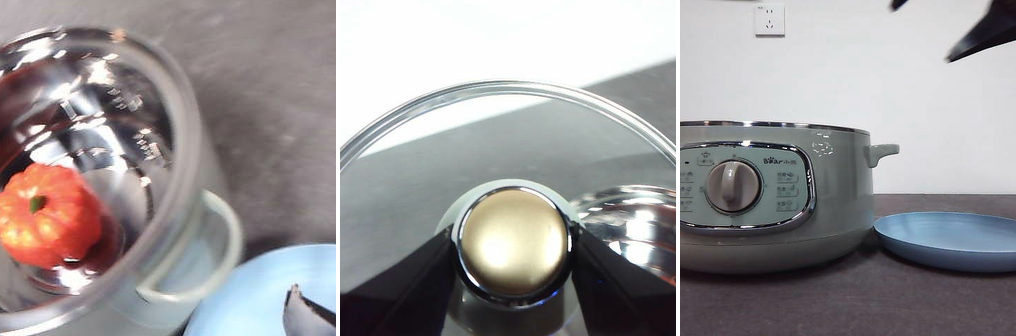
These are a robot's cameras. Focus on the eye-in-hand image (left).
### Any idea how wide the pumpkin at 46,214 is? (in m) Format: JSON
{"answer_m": 0.073}

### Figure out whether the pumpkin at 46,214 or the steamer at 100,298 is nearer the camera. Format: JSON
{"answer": "steamer"}

